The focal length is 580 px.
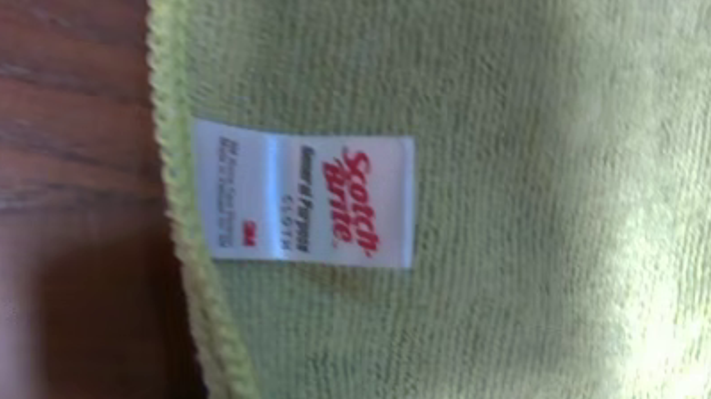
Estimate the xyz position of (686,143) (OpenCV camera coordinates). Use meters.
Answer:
(0.073, -0.012, 0.123)

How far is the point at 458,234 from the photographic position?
4.28 inches

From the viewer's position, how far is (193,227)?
3.60 inches

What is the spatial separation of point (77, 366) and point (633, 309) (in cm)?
11.0

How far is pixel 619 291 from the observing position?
0.12m

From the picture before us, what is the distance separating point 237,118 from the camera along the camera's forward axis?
9.7 cm

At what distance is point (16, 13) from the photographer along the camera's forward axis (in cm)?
8.8

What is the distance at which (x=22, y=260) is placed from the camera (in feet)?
0.29

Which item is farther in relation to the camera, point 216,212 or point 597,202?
point 597,202

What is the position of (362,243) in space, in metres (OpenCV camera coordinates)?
(0.001, 0.007, 0.095)

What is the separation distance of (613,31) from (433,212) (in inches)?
2.09

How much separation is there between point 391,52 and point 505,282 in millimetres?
49

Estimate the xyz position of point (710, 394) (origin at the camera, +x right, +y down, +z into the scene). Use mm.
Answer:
(86, 47, 131)

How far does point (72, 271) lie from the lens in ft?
0.30

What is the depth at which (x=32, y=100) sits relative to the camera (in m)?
0.09

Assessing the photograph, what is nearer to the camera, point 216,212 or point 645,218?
point 216,212

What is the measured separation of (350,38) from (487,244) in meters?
0.05

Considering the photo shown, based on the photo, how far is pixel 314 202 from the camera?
0.10 metres

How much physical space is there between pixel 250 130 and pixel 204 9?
0.064 ft

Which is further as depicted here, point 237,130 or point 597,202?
point 597,202

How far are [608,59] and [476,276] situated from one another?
0.05 m
